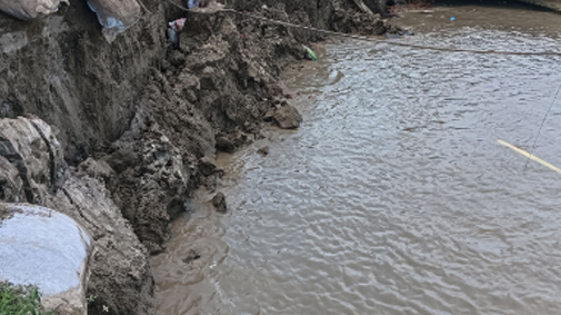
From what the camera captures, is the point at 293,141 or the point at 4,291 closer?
the point at 4,291

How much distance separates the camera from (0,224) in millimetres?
3918

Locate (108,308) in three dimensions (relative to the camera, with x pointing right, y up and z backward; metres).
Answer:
(-1.50, -1.31, -5.04)

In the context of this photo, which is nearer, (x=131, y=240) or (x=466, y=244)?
(x=131, y=240)

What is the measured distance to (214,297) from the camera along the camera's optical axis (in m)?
5.90

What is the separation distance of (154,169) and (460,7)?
18.0 metres

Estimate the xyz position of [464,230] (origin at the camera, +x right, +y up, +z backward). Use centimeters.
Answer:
(227, -90, -725)

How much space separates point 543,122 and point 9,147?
9198 mm

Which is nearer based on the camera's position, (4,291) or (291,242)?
(4,291)

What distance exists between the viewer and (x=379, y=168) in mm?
8731

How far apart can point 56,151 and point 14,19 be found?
4.39 feet

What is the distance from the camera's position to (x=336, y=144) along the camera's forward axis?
9.50 metres

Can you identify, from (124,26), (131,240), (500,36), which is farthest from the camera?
(500,36)

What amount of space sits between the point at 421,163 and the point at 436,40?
8932mm

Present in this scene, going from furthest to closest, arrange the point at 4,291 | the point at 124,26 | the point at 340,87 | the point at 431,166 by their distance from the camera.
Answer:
1. the point at 340,87
2. the point at 431,166
3. the point at 124,26
4. the point at 4,291

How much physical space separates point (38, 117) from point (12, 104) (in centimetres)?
28

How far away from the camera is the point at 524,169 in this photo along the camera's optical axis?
8.86m

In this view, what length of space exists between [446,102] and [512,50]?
5.23 meters

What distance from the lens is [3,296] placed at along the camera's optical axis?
3.23 meters

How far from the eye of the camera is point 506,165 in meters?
8.97

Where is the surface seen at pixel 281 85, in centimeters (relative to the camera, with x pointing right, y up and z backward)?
(2, 153, -1220)

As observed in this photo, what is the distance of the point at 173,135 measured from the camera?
8.32 meters

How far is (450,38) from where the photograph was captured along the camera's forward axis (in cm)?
1717
